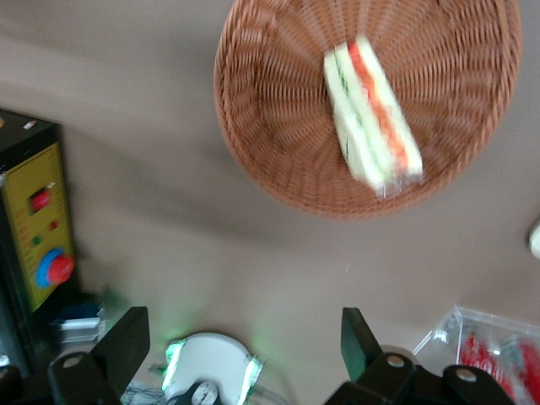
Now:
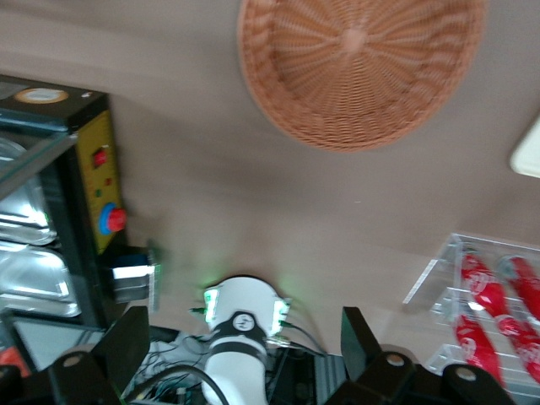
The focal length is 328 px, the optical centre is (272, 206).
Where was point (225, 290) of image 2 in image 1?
[189, 350]
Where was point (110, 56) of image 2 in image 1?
[63, 82]
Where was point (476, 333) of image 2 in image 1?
out of view
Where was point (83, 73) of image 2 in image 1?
[28, 98]
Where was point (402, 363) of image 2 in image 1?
on the gripper
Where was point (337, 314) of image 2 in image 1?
[315, 378]
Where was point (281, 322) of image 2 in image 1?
[252, 386]
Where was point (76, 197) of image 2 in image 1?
[1, 250]
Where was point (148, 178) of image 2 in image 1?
[105, 220]
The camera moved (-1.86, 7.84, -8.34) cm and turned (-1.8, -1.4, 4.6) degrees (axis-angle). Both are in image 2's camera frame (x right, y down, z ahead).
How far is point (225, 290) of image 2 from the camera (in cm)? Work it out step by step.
Same point in image 1: (189, 350)
Lens distortion: small
Corrected for the turn = (189, 350) rotated by (1.8, 1.4, -4.6) degrees = (210, 343)
Shift in y = 343 − 290 = 53 px
Pixels from centre = 343 − 206 = 137 px
Depth = (focal length × move down − pixels from centre × move ahead) ÷ shift = (328 × 7.84 − 137 × (-8.34)) ÷ 53 = (2571.52 − (-1142.58)) ÷ 53 = 3714.1 ÷ 53 = 70.1 cm
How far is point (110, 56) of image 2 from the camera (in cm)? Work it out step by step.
Same point in image 1: (63, 82)
Lens distortion: small
Corrected for the turn = (63, 82) rotated by (1.8, 1.4, -4.6) degrees = (62, 89)
Shift in x = 62 − 110 = -48 px
Pixels from centre = 62 − 272 = -210 px
Depth = (focal length × move right − pixels from centre × move ahead) ÷ shift = (328 × (-1.86) − (-210) × (-8.34)) ÷ (-48) = (-610.08 − 1751.4) ÷ (-48) = -2361.48 ÷ (-48) = 49.2 cm
